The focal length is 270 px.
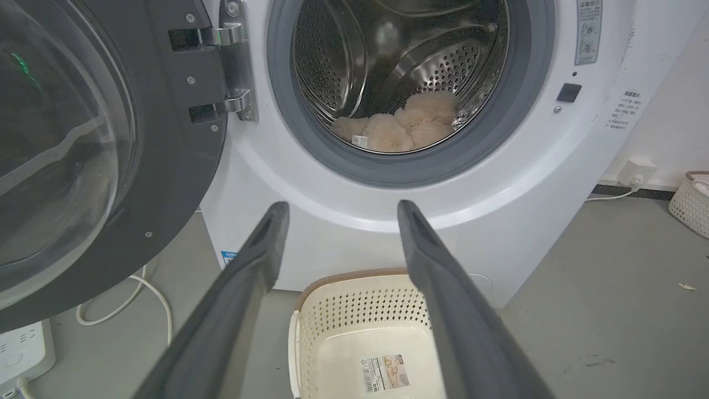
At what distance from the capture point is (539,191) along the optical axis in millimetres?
387

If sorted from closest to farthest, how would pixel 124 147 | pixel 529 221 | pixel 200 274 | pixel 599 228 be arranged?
pixel 124 147, pixel 529 221, pixel 200 274, pixel 599 228

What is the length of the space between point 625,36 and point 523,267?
0.380 m

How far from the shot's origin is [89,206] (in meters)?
0.218

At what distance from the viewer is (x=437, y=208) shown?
17.38 inches

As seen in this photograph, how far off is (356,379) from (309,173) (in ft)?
1.237

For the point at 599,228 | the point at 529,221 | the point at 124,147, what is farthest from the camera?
the point at 599,228

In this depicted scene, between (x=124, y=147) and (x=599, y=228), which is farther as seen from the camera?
(x=599, y=228)

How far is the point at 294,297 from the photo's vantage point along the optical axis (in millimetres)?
602

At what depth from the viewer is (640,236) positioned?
828 mm

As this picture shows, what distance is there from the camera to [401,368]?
0.497m

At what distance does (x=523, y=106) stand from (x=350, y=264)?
0.375 meters

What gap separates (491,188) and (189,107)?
16.48 inches

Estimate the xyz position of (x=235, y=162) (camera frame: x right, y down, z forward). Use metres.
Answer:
(-0.168, -0.045, 0.393)

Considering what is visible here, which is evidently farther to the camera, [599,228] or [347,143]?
[599,228]

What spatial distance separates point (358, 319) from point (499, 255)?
0.976ft

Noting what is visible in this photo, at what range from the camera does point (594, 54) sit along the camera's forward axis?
11.58 inches

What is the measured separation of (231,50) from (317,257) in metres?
0.357

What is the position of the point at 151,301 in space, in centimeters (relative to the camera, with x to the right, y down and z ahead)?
(-43.7, 23.7, 58.1)

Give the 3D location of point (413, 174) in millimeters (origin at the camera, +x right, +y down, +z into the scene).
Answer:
(96, -29, 411)

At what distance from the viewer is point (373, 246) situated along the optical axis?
0.480 m

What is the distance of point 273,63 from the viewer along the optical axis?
1.077 ft
